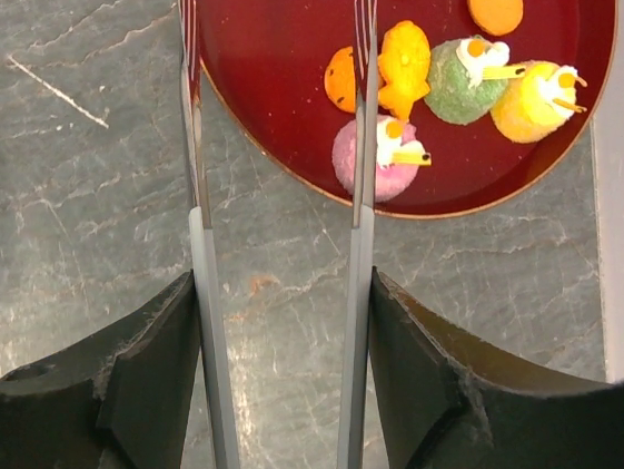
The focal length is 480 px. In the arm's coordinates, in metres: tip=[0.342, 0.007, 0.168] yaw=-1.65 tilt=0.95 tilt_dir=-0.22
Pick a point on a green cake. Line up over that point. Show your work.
Green cake: pixel (459, 104)
Going straight down, the gripper lands at: (236, 266)
Error right in the picture ≈ 0.140 m
Error up in the picture ≈ 0.104 m
Picture right, in the arm's axes = (cos(yaw), sin(yaw)) = (cos(-1.65), sin(-1.65)) = (-0.079, -0.997)
Picture up, in the arm's axes = (-sin(yaw), cos(yaw)) = (0.997, -0.079)
Move = error right × picture right + error up × picture up = 0.140 × (-0.079, -0.997) + 0.104 × (0.997, -0.079) = (0.093, -0.148) m
Goal = tip + move = (0.342, 0.007) + (0.093, -0.148) = (0.435, -0.141) m
Length of the move = √(0.093² + (-0.148)²) = 0.175 m
Already lined up (within 0.02 m)? 0.175 ≥ 0.02, so no
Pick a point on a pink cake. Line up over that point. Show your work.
Pink cake: pixel (394, 176)
Going straight down, the gripper lands at: (236, 266)
Error right in the picture ≈ 0.092 m
Error up in the picture ≈ 0.054 m
Picture right, in the arm's axes = (cos(yaw), sin(yaw)) = (cos(-1.65), sin(-1.65)) = (-0.079, -0.997)
Picture up, in the arm's axes = (-sin(yaw), cos(yaw)) = (0.997, -0.079)
Move = error right × picture right + error up × picture up = 0.092 × (-0.079, -0.997) + 0.054 × (0.997, -0.079) = (0.047, -0.096) m
Goal = tip + move = (0.342, 0.007) + (0.047, -0.096) = (0.389, -0.089) m
Length of the move = √(0.047² + (-0.096)²) = 0.107 m
Already lined up (within 0.02 m)? 0.107 ≥ 0.02, so no
